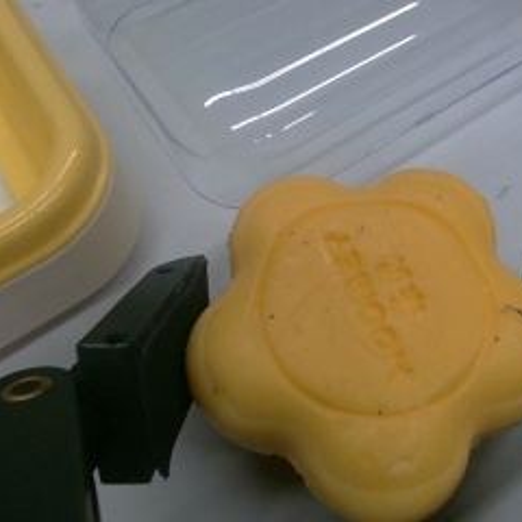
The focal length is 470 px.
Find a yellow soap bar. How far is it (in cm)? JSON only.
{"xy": [377, 344], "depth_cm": 6.4}
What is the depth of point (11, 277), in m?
0.085
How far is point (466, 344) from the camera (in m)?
0.064
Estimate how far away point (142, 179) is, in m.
0.128
